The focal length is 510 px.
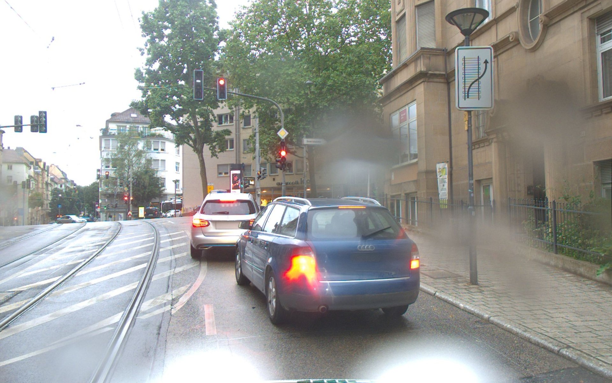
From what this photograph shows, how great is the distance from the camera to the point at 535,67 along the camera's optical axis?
13.9 metres

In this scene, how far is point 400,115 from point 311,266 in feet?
52.1

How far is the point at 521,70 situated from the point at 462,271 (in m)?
7.56

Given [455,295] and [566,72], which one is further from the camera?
[566,72]

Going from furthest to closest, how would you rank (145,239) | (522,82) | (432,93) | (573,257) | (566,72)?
(432,93) > (145,239) > (522,82) > (566,72) > (573,257)

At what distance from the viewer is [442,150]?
18.2 meters

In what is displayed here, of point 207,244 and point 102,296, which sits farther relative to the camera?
point 207,244

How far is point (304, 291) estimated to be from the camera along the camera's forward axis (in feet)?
17.9

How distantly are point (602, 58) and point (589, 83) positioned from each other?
1.92 ft

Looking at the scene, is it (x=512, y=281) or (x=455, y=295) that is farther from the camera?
(x=512, y=281)

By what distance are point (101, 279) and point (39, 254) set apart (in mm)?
5773

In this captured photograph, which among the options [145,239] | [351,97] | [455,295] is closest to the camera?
[455,295]

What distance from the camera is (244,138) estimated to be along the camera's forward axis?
63.1 meters

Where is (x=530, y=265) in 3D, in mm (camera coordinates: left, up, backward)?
(-4216, -1411, -9881)

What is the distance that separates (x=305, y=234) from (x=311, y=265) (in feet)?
1.08

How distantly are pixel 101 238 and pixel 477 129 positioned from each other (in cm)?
1309

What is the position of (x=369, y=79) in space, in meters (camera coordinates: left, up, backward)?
(-4.66, 8.23, -40.90)

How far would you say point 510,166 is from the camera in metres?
14.7

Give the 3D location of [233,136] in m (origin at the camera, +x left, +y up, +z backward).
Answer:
(9.53, 6.12, -63.57)

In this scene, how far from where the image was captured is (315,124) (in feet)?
175

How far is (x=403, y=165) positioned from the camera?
20.1 metres

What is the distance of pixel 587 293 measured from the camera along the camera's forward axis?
24.6 ft

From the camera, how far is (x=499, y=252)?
11.8 m
